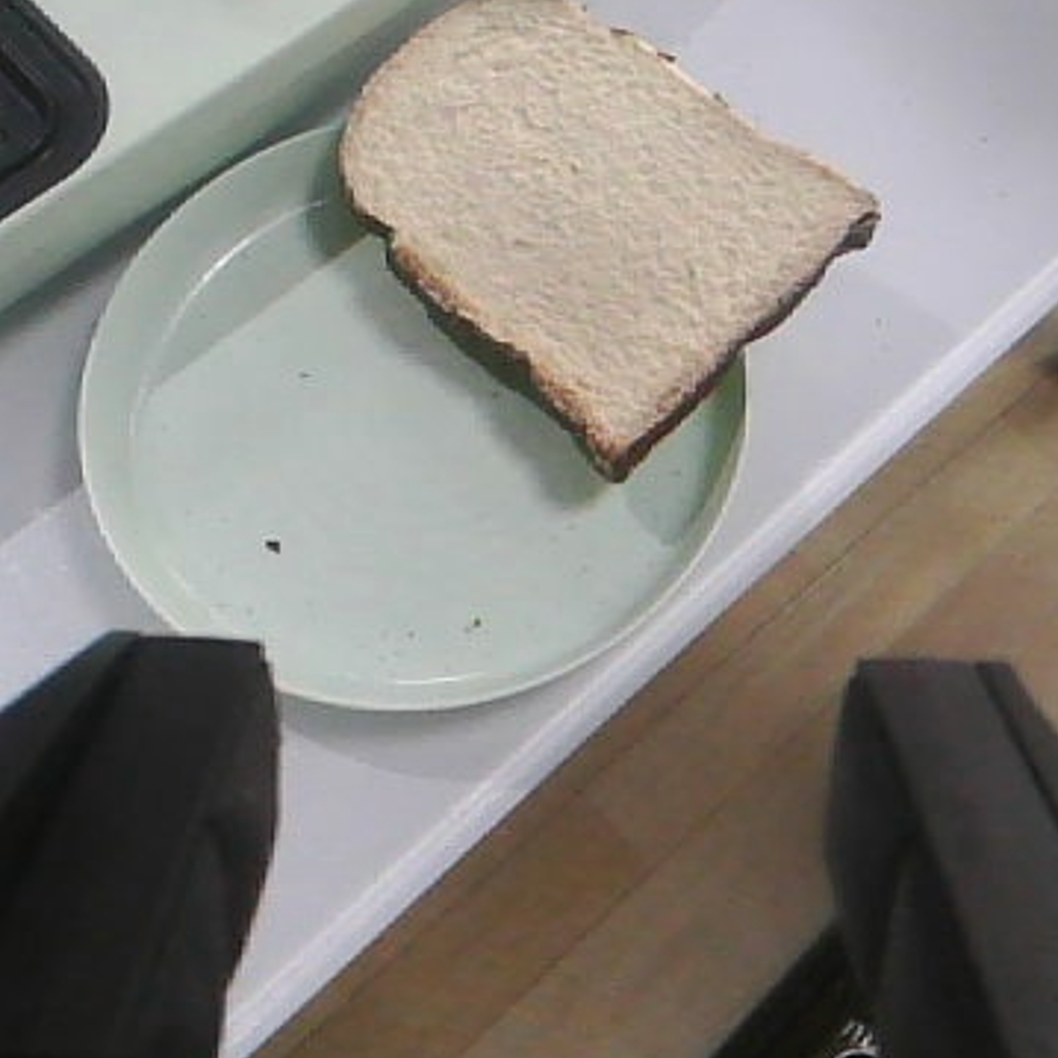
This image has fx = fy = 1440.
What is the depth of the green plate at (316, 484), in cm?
40.5
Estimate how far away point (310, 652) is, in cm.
38.3
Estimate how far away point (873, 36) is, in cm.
48.0
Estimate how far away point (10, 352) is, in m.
0.424
